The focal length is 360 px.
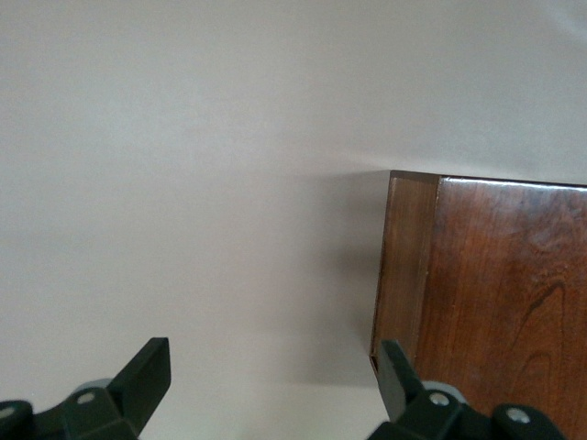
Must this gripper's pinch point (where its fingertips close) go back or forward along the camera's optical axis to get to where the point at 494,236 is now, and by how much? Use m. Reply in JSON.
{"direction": "forward", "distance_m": 0.240}

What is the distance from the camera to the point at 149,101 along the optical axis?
58.2 centimetres

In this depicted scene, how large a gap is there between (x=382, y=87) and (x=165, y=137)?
367 mm

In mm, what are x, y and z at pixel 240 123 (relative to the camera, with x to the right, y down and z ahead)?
(-92, -167, 588)

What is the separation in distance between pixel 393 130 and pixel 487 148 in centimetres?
16.4

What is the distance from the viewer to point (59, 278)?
2.078ft

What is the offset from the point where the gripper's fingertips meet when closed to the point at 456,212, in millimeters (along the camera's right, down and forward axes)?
(191, -75, 235)

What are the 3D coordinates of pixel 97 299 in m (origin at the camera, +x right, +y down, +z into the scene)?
(-0.361, 0.137, 0.640)

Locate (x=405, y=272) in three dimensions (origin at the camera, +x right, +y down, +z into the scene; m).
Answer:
(0.150, 0.067, 0.488)

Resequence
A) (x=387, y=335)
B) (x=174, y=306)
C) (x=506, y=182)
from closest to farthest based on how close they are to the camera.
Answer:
(x=506, y=182) → (x=387, y=335) → (x=174, y=306)

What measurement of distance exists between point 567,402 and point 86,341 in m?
0.758

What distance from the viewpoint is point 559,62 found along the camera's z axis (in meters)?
0.570

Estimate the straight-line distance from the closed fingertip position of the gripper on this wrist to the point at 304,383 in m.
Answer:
0.560

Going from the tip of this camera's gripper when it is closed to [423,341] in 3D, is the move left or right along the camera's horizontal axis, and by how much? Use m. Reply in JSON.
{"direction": "right", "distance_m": 0.163}

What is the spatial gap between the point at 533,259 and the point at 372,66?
370mm

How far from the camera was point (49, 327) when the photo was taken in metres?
0.650

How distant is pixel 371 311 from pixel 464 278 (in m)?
0.257

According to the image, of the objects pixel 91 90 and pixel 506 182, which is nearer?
pixel 506 182

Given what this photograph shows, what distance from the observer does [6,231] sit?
0.619 meters

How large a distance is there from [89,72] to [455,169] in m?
0.626

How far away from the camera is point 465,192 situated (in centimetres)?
39.5

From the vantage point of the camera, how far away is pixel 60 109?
58.4 centimetres

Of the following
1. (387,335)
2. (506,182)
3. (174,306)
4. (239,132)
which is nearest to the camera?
(506,182)

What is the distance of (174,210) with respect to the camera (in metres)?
0.613

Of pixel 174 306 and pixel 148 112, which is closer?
pixel 148 112

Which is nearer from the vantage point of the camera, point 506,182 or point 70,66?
point 506,182

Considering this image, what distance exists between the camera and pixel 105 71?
0.574 metres
